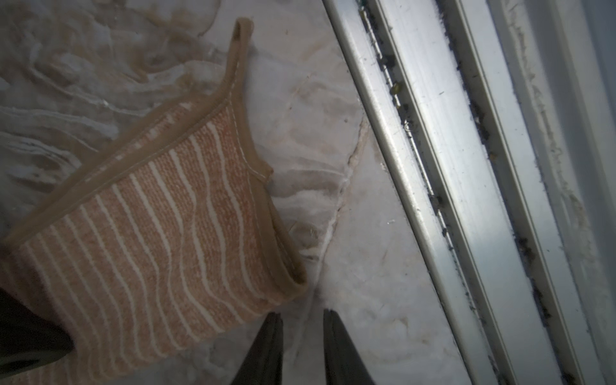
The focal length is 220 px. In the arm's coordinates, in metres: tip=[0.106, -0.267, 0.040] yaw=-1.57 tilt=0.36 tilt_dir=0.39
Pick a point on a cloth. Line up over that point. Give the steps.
Cloth: at (152, 255)
Going straight down, the gripper lands at: (312, 284)
Error right in the image ≈ -0.095 m
Error up in the image ≈ 0.013 m
Image right, in the arm's axes = (cos(yaw), sin(yaw)) = (cos(-1.57), sin(-1.57)) = (0.001, -1.000)
Image up, in the arm's axes = (-sin(yaw), cos(yaw)) = (1.000, 0.001)
Move = error right · image right + error up · image up = -0.095 · (0.001, -1.000) + 0.013 · (1.000, 0.001) = (0.013, 0.095) m
Target = tip + move = (0.106, -0.267) + (0.013, 0.095) = (0.119, -0.172) m
Distance to move = √(0.013² + 0.095²) = 0.096 m
Lined up before the move (within 0.02 m)? 0.096 ≥ 0.02, so no
